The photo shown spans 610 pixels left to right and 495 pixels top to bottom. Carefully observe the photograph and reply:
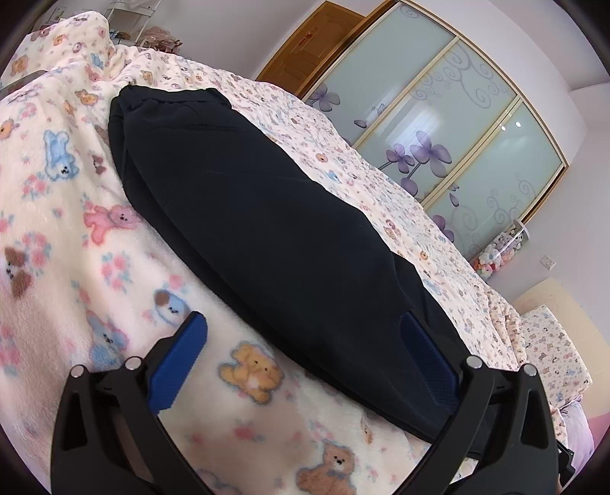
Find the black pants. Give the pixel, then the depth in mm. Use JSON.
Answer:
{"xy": [267, 229], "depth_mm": 171}

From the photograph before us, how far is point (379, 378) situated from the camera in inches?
5.38

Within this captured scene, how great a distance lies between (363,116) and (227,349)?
2.266 meters

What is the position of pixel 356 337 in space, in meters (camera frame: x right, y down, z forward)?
(0.037, 0.063, 0.158)

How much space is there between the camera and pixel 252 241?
0.515 ft

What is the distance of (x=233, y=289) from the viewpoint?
0.132 m

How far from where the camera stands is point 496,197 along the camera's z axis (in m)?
1.645

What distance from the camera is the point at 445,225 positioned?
6.379ft

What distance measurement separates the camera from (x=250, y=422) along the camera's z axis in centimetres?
8.3

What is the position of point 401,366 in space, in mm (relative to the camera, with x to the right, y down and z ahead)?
(81, 98, 167)

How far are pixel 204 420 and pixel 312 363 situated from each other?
7.6 centimetres

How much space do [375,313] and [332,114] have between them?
2247mm

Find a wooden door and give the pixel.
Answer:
(308,42)

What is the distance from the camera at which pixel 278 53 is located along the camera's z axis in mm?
2291

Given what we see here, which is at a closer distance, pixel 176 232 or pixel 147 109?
pixel 176 232

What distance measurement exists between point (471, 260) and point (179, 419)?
7.854ft

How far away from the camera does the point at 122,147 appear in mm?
138

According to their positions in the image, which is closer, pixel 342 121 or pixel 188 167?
pixel 188 167

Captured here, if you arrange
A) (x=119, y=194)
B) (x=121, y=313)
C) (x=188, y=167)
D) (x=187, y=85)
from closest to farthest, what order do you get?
(x=121, y=313)
(x=119, y=194)
(x=188, y=167)
(x=187, y=85)
